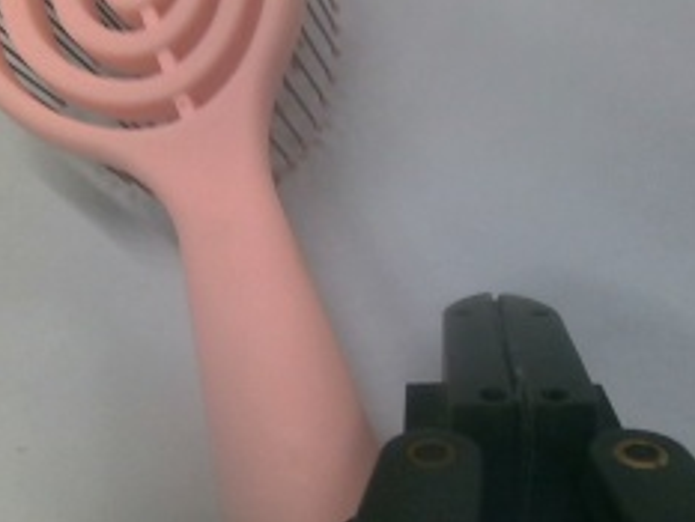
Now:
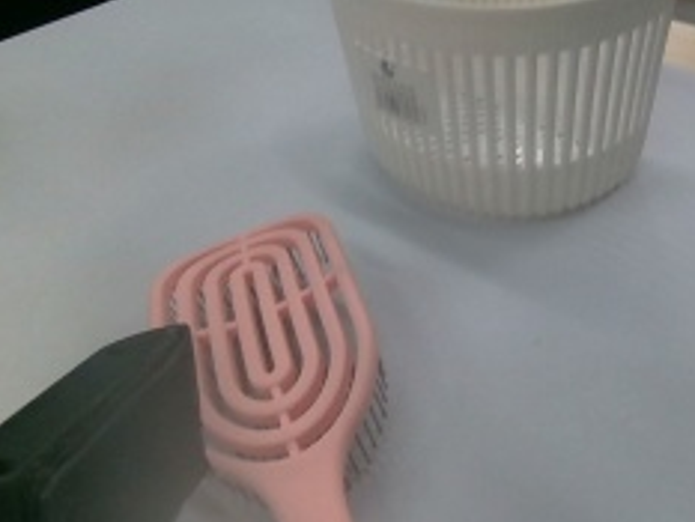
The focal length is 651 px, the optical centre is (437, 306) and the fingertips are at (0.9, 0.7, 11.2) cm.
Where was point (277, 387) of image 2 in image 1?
[150, 7]
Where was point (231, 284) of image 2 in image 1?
out of view
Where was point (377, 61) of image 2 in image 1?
out of view
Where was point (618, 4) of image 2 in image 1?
out of view
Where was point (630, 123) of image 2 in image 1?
out of view
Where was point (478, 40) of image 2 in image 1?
out of view
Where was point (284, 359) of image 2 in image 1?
out of view
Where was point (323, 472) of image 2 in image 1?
[233, 142]
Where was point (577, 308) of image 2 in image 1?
out of view
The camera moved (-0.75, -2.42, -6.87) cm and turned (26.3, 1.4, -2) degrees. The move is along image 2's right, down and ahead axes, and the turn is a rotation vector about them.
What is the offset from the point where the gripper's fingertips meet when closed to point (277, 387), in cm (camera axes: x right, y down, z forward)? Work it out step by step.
Match in image 1: (150, 7)
Lens distortion: small
Corrected for the turn = (150, 7) rotated by (-26.3, -1.4, 2) degrees = (164, 314)
Shift in x = 164 - 277 = -113 px
Pixels from centre = 164 - 437 = -273 px
Depth = (focal length * move right - pixels from centre * move ahead) / shift = (651 * (-0.75) - (-273) * (-6.87)) / (-113) = (-488.25 - 1875.51) / (-113) = -2363.76 / (-113) = 20.9 cm
Right of the camera = (x - centre x) * depth / focal length = (277 - 437) * 20.9 / 651 = -5.1 cm
Down from the camera = (y - centre y) * depth / focal length = (387 - 306) * 20.9 / 651 = 2.6 cm
Offset = (right, down, depth) - fingertips = (-5.1, 2.6, 20.9) - (0.9, 0.7, 11.2) = (-6.0, 1.9, 9.7) cm
Between the fingers? no
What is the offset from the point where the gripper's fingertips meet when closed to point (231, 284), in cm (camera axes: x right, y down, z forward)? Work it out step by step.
Match in image 1: out of view, so can't triangulate
Depth by eye ~ 23.8 cm
Right of the camera = (x - centre x) * depth / focal length = (231 - 437) * 23.8 / 651 = -7.5 cm
Down from the camera = (y - centre y) * depth / focal length = (284 - 306) * 23.8 / 651 = -0.8 cm
Offset = (right, down, depth) - fingertips = (-7.5, -0.8, 23.8) - (0.9, 0.7, 11.2) = (-8.4, -1.5, 12.6) cm
Between the fingers? no
